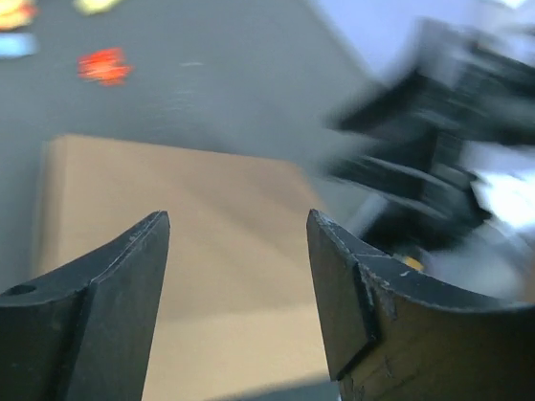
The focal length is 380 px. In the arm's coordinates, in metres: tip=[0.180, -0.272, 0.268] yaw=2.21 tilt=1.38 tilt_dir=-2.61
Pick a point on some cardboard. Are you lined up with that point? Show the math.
Cardboard: pixel (238, 331)
Where the gripper would land, going straight down: (114, 302)
Error right in the picture ≈ 0.065 m
Error up in the picture ≈ -0.031 m
Picture right, in the arm's axes = (cos(yaw), sin(yaw)) = (cos(2.21), sin(2.21)) = (-0.597, 0.803)
Picture up, in the arm's axes = (-sin(yaw), cos(yaw)) = (-0.803, -0.597)
Move = error right × picture right + error up × picture up = 0.065 × (-0.597, 0.803) + (-0.031) × (-0.803, -0.597) = (-0.014, 0.071) m
Goal = tip + move = (0.180, -0.272) + (-0.014, 0.071) = (0.166, -0.201) m
Length of the move = √((-0.014)² + 0.071²) = 0.072 m
Lined up (within 0.02 m)? 0.072 ≥ 0.02, so no
